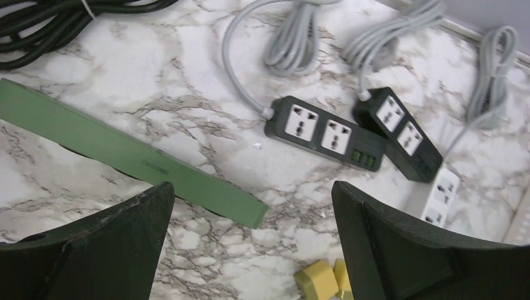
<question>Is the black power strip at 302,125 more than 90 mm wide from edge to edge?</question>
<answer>no</answer>
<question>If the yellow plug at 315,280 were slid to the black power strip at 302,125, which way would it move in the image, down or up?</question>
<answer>up</answer>
